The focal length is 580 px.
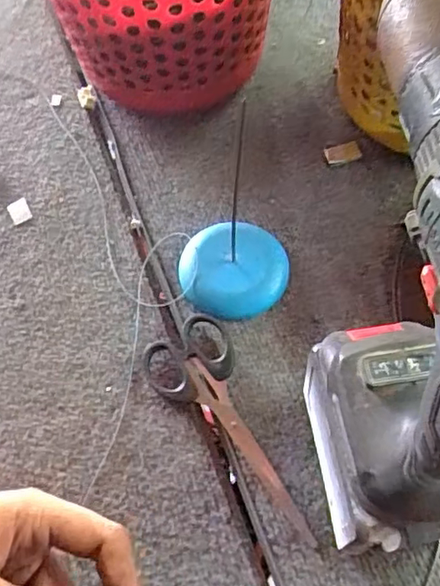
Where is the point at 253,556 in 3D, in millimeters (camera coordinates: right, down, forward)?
(21, 165, 370)

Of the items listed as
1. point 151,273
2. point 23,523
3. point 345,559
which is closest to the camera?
point 23,523

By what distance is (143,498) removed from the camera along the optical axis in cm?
39.6

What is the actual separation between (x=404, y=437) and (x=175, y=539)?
187 mm

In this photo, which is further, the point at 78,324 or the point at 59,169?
the point at 59,169

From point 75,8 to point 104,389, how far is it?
29.6cm

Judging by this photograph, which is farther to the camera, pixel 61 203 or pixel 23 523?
pixel 61 203

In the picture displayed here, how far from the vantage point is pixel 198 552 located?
1.236 ft

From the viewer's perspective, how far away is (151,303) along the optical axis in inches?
18.18

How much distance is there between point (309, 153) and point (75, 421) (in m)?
0.311

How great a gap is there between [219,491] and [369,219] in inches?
9.94

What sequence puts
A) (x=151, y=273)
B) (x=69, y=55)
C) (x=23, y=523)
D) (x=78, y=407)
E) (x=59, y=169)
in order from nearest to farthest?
(x=23, y=523)
(x=78, y=407)
(x=151, y=273)
(x=59, y=169)
(x=69, y=55)

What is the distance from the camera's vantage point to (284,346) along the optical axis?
1.432ft

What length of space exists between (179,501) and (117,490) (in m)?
0.044

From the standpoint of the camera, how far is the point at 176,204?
0.507 meters

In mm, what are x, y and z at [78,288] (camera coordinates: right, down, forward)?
(-115, -4, 475)

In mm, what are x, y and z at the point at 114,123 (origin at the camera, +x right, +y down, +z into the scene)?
(-102, -164, 559)

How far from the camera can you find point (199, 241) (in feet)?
1.544

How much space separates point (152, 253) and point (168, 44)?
17.1cm

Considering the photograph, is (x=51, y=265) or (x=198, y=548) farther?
(x=51, y=265)

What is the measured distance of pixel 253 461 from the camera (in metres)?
0.395

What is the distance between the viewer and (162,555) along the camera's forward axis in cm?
37.8

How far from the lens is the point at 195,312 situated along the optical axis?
44.5 cm
